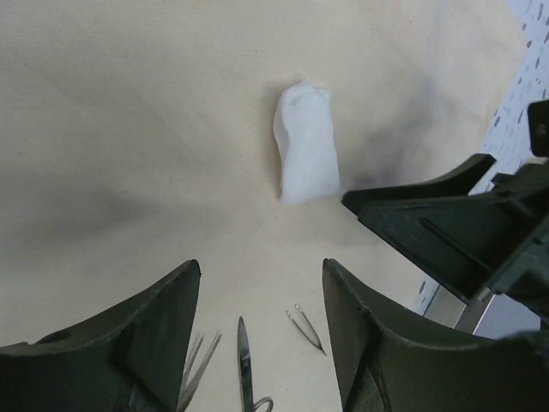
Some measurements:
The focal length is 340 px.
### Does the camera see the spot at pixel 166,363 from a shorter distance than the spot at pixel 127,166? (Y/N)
Y

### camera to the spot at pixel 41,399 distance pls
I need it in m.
0.052 m

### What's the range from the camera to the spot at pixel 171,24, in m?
0.146 m

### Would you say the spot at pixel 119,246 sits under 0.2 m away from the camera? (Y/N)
Y

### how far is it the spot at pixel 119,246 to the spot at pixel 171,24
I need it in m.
0.107 m

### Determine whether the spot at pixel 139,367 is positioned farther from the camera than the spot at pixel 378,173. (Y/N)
N

